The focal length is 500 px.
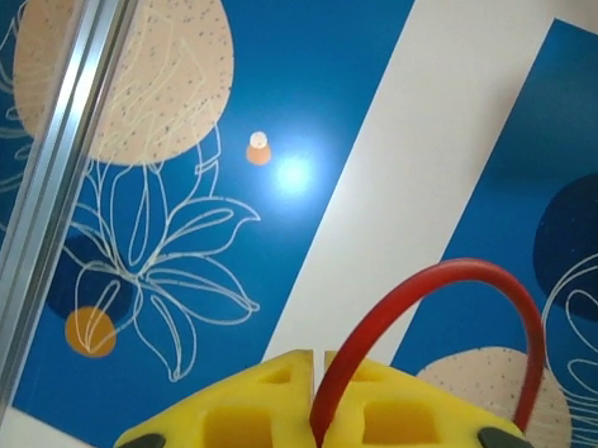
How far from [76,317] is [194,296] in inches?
5.57

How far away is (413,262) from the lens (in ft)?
1.625

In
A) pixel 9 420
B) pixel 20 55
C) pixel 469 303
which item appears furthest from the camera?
pixel 9 420

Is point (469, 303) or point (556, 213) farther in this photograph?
point (469, 303)

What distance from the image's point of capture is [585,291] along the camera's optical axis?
1.553 ft

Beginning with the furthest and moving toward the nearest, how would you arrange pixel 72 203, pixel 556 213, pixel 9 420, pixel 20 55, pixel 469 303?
pixel 9 420 > pixel 72 203 > pixel 469 303 > pixel 556 213 > pixel 20 55

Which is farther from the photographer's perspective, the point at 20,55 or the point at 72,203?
the point at 72,203

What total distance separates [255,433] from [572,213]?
47.0 cm

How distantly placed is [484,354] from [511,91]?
0.260m

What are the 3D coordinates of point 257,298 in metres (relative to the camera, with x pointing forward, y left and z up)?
(0.529, 0.043, -0.077)

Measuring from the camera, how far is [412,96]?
1.524 feet

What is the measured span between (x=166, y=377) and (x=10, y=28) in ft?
1.242

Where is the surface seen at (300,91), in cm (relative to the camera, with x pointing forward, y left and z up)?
(48.0, -0.2, 12.9)

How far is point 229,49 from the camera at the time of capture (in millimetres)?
483

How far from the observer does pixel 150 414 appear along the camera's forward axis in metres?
0.578

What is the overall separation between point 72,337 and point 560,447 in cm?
53.3

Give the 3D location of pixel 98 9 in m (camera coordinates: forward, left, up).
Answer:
(0.463, 0.190, 0.203)

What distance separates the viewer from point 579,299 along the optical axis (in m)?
0.476

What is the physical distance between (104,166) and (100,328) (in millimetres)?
182

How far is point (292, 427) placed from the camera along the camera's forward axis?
0.226ft

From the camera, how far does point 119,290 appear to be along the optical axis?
0.553m

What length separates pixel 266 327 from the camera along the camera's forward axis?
1.752ft
